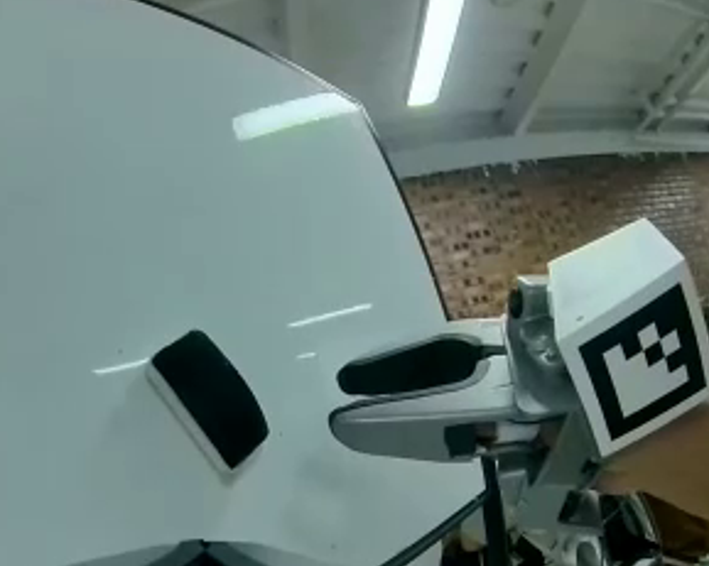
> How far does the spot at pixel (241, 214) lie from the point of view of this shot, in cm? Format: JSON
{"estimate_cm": 43.5}
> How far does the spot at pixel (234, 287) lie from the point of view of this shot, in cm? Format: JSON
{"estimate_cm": 37.2}
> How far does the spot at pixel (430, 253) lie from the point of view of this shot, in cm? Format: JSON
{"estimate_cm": 286.8}
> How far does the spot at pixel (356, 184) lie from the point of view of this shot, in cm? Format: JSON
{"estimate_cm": 72.2}
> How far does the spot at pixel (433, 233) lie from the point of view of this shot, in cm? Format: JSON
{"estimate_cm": 294.2}
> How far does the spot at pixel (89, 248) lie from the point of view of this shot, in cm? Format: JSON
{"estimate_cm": 26.2}
